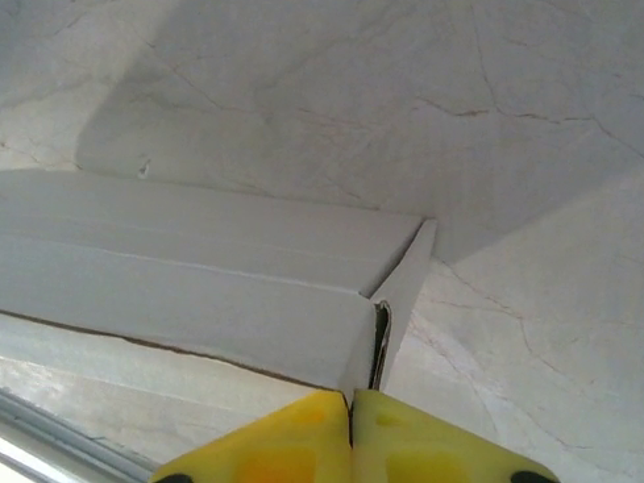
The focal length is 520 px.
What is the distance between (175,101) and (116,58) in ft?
0.125

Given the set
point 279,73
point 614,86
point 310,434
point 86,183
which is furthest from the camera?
point 86,183

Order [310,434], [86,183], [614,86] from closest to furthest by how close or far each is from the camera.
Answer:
[310,434]
[614,86]
[86,183]

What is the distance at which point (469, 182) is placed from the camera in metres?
0.213

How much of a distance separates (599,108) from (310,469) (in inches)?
7.15

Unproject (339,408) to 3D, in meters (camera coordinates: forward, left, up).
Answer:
(0.083, -0.003, -0.027)

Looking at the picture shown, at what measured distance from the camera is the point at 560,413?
224mm

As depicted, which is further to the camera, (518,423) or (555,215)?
(518,423)

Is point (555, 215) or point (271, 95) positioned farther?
point (271, 95)

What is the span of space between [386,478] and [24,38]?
0.287 meters

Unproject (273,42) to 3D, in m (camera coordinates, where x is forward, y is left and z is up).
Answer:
(0.225, 0.021, 0.088)

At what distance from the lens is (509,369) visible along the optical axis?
0.743 feet

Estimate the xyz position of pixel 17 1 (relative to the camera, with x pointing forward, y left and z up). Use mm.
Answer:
(261, 154, 121)

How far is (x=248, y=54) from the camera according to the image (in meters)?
0.230

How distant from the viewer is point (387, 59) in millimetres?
212

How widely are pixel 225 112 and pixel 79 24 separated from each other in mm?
89

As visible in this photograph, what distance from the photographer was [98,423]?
0.309 metres

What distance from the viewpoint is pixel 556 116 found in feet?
0.648

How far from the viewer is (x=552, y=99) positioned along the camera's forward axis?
19.7 centimetres

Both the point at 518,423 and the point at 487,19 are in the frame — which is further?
the point at 518,423

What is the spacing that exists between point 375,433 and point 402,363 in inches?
6.76

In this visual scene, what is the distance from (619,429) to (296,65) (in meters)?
0.210

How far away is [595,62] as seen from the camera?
0.189 m
